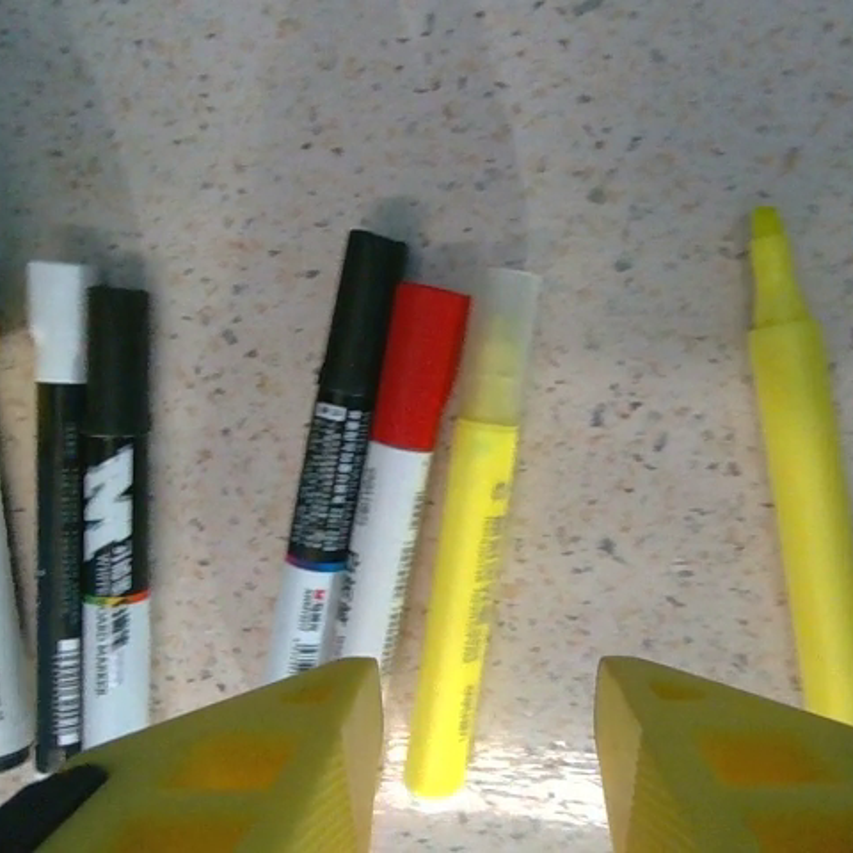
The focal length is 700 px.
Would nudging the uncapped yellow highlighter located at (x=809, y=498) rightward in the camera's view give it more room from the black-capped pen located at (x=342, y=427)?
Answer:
yes
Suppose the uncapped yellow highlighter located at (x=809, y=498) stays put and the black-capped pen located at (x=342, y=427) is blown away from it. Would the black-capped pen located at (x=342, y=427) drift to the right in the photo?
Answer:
no
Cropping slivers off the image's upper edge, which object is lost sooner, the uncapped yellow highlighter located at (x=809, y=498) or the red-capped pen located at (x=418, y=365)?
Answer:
the red-capped pen
